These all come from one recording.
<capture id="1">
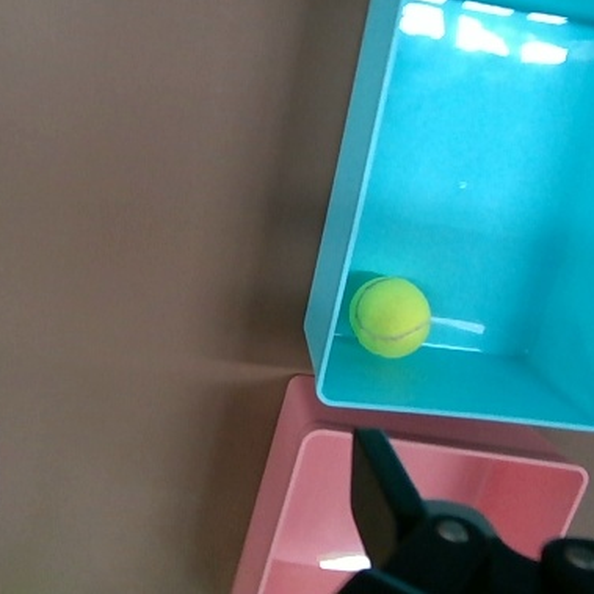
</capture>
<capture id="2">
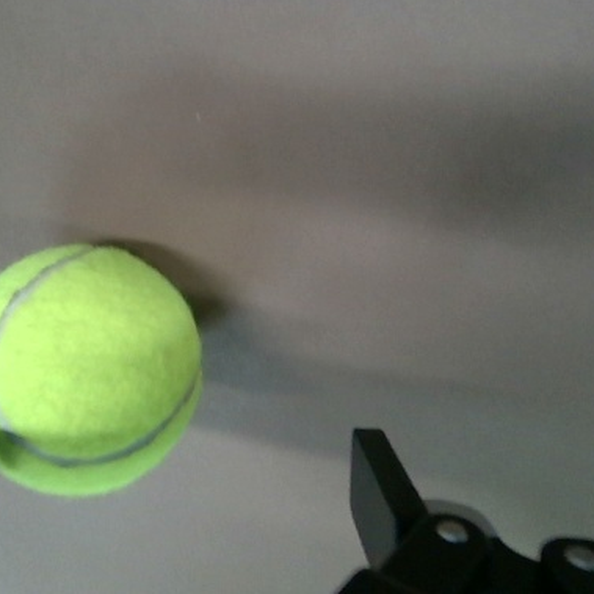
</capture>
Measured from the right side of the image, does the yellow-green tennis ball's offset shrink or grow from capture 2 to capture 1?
shrink

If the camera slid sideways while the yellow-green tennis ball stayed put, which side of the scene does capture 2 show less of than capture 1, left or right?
left

